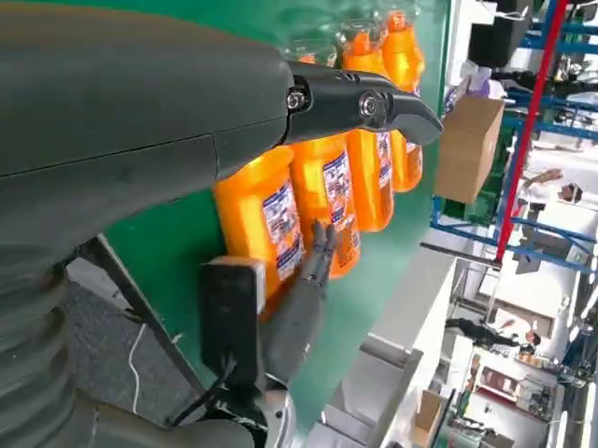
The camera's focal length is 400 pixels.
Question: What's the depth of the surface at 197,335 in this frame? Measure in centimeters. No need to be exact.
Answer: It's roughly 40 centimeters from the lens.

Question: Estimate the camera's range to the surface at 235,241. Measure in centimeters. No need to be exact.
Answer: Roughly 36 centimeters.

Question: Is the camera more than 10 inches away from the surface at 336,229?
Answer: yes

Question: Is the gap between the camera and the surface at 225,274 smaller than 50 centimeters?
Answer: yes

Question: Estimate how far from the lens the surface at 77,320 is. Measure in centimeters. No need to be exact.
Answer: I'd estimate 111 centimeters.

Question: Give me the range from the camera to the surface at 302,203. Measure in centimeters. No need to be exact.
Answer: 43 centimeters.

